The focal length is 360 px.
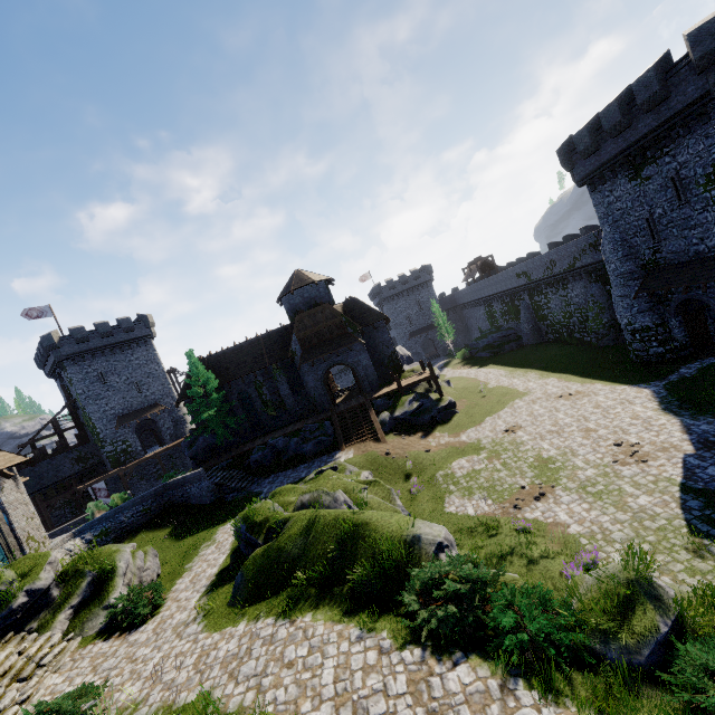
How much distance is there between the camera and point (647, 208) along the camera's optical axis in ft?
74.8

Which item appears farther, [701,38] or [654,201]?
[654,201]

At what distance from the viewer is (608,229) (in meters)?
26.1

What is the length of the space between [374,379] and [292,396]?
858 centimetres

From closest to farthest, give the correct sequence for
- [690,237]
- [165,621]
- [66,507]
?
[165,621] < [690,237] < [66,507]

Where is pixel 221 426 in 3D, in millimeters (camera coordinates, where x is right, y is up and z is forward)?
(-12257, -6204, 32281)

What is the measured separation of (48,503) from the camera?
119 ft

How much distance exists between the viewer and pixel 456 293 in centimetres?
6819

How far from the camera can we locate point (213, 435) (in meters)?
31.9

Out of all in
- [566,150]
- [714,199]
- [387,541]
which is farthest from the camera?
[566,150]

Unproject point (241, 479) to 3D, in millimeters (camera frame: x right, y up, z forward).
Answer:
(-8713, -9218, 26938)

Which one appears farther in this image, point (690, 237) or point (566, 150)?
point (566, 150)

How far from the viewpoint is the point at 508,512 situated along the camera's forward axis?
15125 mm

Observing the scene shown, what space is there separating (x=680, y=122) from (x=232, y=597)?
3022 centimetres

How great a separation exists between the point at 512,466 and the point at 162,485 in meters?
23.9

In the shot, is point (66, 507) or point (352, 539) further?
point (66, 507)

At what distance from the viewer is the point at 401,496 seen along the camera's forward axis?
20.0m

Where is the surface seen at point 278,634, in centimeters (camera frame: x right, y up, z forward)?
(-205, -720, 931)

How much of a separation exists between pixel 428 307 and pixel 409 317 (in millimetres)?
4140

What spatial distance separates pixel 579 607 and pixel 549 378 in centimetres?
2539

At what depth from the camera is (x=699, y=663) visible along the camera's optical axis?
5.72 meters

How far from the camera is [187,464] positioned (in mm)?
46719

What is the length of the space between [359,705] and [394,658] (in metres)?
1.10
